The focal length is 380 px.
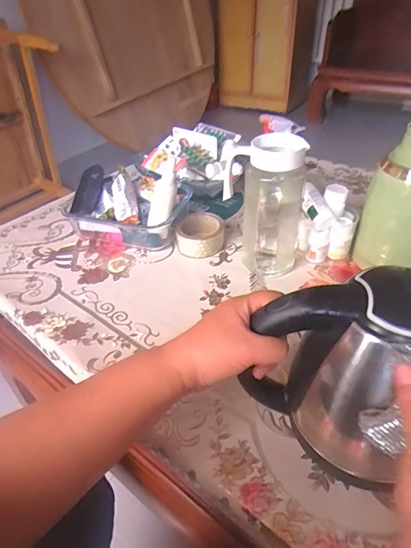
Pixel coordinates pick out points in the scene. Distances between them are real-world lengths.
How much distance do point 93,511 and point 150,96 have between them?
6.592ft

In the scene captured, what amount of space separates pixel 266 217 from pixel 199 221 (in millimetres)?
162

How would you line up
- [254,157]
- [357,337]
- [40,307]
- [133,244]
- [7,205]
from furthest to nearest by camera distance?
[7,205]
[133,244]
[40,307]
[254,157]
[357,337]

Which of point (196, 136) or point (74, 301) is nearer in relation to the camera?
point (74, 301)

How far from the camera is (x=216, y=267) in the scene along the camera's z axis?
642 mm

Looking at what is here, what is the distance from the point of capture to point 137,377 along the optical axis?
0.320 m

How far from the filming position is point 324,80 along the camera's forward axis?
243.3 centimetres

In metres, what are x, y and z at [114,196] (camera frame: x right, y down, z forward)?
(-0.162, -0.138, 0.678)

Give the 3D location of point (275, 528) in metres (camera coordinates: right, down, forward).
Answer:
(0.064, 0.231, 0.345)

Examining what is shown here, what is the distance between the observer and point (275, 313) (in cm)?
32.1

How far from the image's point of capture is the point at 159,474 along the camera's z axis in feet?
1.796

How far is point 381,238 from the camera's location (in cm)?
58.9

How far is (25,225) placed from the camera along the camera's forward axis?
0.768 meters

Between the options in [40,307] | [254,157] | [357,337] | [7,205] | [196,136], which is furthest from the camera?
[7,205]

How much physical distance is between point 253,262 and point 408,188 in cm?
25.3

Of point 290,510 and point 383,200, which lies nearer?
point 290,510

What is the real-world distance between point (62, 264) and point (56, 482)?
440 mm

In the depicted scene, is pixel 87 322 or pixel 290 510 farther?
pixel 87 322

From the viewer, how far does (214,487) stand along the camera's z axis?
1.237 ft

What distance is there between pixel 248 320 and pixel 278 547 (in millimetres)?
210

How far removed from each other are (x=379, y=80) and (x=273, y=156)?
234.9 centimetres

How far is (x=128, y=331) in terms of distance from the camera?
54.1 cm

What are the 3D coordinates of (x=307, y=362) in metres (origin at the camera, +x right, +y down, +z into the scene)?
(0.097, 0.084, 0.359)
